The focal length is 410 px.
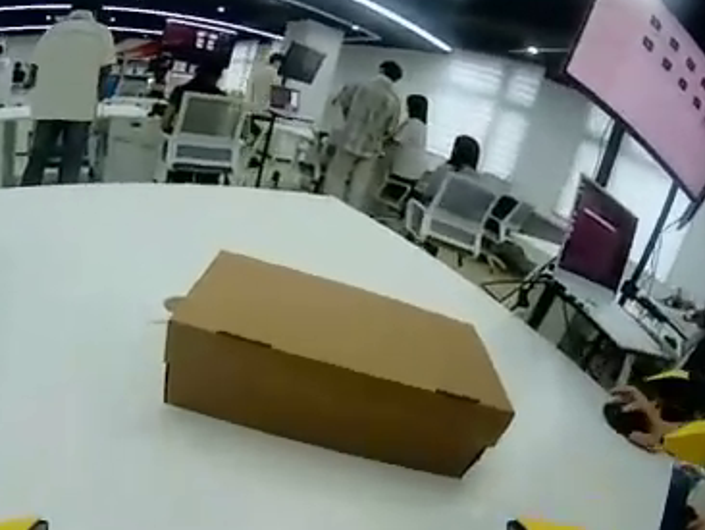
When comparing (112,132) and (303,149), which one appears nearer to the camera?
(112,132)

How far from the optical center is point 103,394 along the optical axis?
0.289 m

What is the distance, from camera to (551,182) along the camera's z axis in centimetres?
436.4

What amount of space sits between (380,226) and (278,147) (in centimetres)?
324.8

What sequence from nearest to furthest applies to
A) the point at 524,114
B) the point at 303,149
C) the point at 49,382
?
the point at 49,382 → the point at 303,149 → the point at 524,114

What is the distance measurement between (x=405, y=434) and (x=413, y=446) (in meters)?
0.017

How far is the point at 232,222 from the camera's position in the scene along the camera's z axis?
790 mm

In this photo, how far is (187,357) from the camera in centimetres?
28.7

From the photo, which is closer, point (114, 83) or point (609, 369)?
point (609, 369)

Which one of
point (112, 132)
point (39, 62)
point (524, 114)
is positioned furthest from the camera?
point (524, 114)

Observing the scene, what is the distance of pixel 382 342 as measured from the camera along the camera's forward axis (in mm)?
344

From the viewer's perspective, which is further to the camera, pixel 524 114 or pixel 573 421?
pixel 524 114

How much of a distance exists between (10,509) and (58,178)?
8.945 feet

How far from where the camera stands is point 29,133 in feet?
7.815

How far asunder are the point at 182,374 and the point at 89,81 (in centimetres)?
248.3

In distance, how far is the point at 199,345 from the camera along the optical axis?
282 mm

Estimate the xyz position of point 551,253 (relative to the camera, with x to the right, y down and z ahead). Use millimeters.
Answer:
(1187, -120, 2216)

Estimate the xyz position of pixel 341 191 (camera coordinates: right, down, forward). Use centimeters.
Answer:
(-8.6, -71.6, 394.8)

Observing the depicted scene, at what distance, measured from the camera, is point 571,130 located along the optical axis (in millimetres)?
4164

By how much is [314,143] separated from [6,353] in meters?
3.880

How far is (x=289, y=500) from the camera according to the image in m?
0.266

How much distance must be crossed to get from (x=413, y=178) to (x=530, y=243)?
1977 millimetres

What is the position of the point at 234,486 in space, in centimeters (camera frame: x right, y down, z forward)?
(-8.4, 16.3, 25.9)
